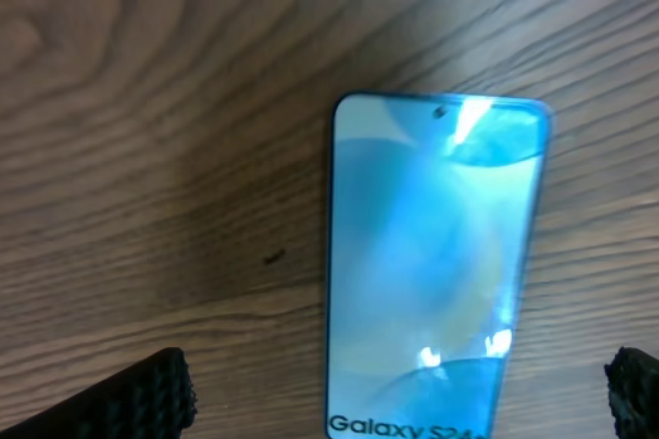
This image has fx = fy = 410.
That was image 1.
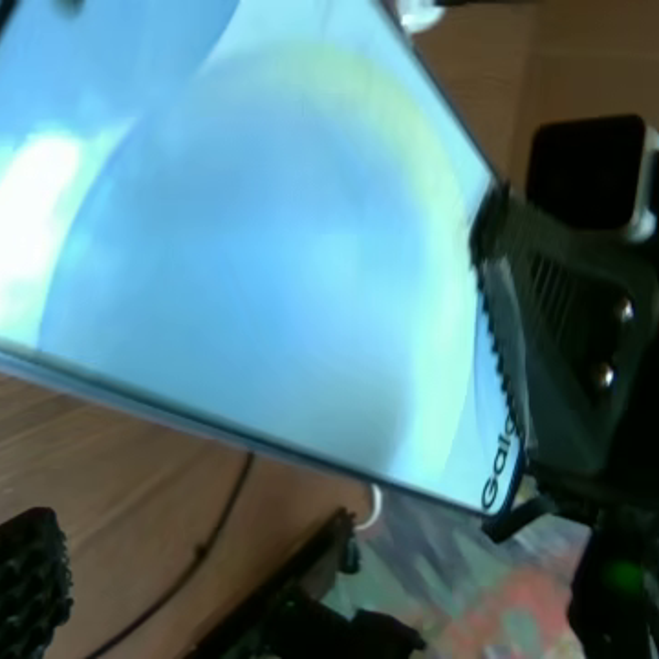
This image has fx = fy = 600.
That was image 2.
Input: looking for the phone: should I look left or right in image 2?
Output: left
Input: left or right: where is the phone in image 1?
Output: right
